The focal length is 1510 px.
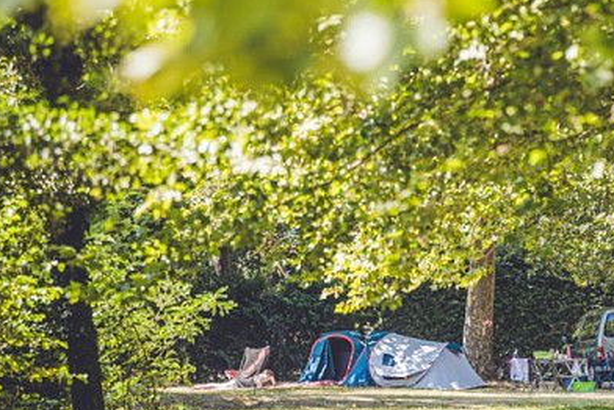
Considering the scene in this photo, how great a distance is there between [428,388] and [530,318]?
4941 millimetres

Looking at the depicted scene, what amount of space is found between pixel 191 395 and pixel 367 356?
6496 millimetres

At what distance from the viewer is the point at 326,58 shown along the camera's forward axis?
3059 millimetres

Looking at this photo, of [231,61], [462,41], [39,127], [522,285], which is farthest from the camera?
[522,285]

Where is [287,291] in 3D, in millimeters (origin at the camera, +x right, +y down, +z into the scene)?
(-568, 2537, 44262)

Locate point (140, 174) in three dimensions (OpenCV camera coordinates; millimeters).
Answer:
(-1267, -232, 11651)

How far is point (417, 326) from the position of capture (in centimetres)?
4416

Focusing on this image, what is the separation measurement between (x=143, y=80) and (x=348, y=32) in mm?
347

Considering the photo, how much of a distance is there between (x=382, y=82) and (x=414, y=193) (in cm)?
220

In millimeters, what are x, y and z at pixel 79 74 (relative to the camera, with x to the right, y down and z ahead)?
(-2896, -1666, 19565)

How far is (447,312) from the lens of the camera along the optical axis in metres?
44.2

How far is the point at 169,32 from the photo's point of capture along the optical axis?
1161 cm

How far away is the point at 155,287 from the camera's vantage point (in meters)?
17.2

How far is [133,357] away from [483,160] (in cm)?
807

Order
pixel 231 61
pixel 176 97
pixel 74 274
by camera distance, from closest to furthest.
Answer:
1. pixel 231 61
2. pixel 176 97
3. pixel 74 274

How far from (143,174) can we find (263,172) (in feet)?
9.44

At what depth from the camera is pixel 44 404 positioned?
18.3 meters

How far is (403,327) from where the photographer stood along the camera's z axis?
44159 mm

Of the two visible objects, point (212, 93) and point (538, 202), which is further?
point (538, 202)

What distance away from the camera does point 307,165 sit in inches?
579

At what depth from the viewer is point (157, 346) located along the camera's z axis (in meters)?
22.5

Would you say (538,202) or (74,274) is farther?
(74,274)

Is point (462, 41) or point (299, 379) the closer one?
point (462, 41)
